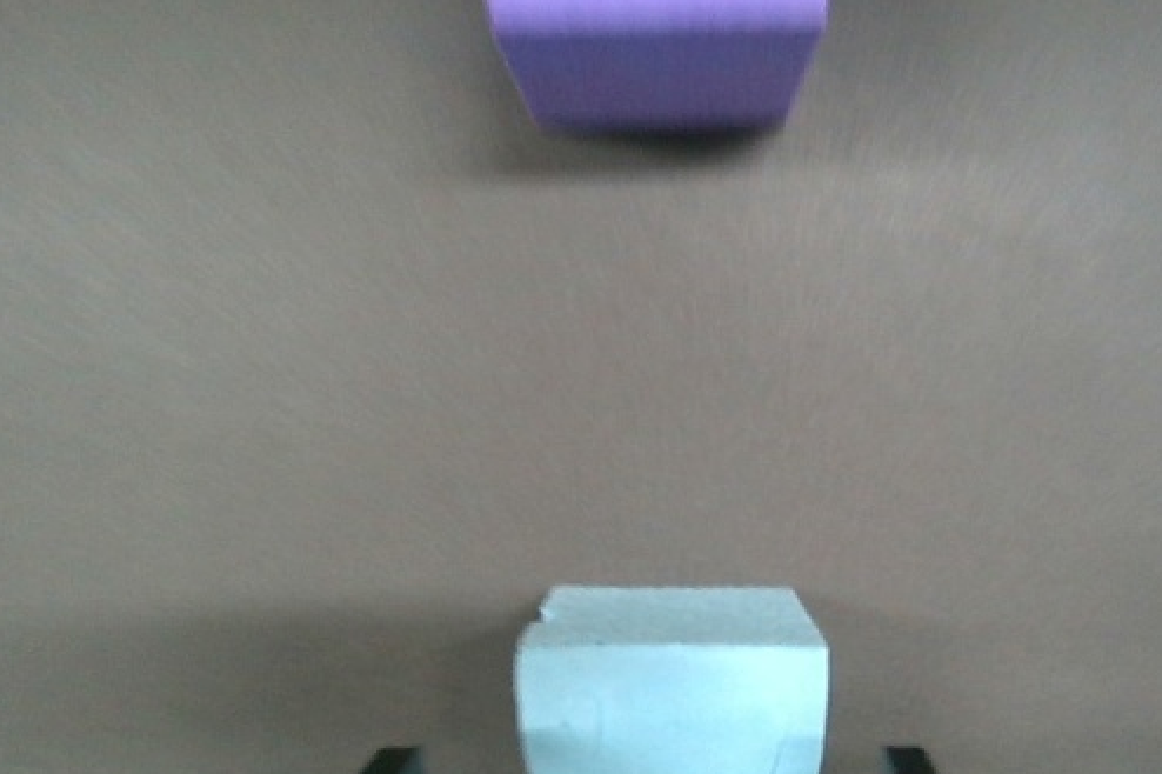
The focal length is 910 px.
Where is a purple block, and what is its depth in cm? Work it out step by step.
Location: (643, 12)
Edge pixels: (490, 15), (826, 15)
Size in pixels = 826 - 490 = 336 px
True size: about 6.3 cm
Depth = focal length * true size / size in pixels = 910 * 6.3 / 336 = 17.1 cm
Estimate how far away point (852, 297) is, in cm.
22.5
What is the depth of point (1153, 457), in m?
0.230
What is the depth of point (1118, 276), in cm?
22.7
